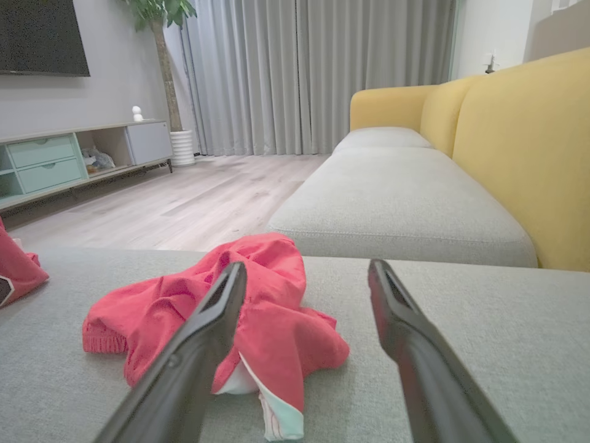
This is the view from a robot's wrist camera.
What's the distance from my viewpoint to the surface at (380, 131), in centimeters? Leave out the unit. 223.6
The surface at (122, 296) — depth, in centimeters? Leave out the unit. 28.0
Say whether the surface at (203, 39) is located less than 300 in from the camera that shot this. Yes.
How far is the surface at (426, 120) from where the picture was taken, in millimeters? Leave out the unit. 2188
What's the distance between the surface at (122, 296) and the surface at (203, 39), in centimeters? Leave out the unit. 407.6
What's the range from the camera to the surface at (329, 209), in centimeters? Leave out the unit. 68.1
